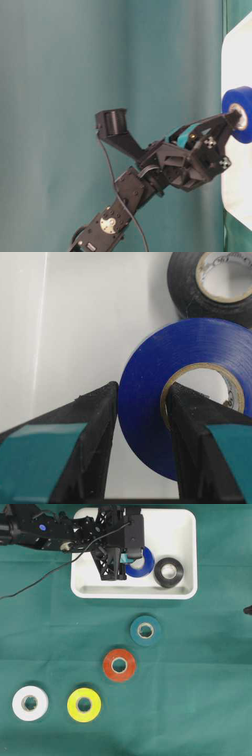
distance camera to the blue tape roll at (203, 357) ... 137 mm
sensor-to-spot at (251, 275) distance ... 202 mm
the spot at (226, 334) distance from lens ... 135 mm
